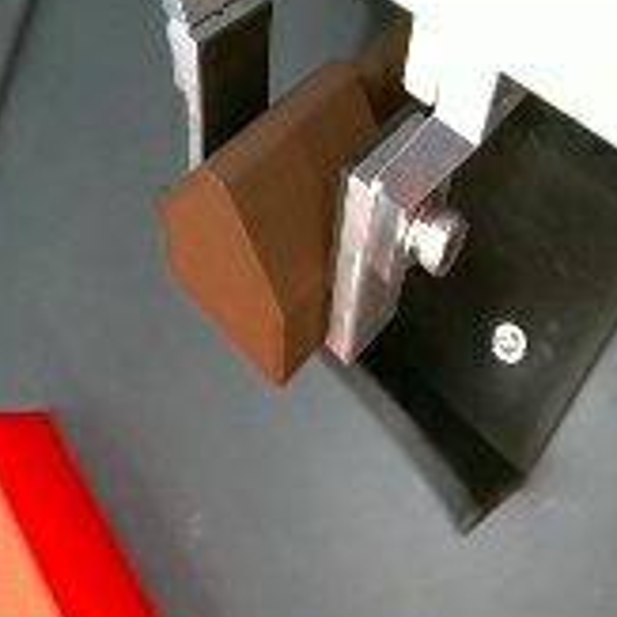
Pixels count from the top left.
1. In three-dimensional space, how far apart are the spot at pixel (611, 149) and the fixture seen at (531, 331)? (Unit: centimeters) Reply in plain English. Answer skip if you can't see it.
The distance from the spot at pixel (611, 149) to the fixture seen at (531, 331) is 4.7 cm.
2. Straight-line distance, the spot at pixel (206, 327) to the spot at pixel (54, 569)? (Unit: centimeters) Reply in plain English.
Straight-line distance, the spot at pixel (206, 327) to the spot at pixel (54, 569): 10.8 cm.
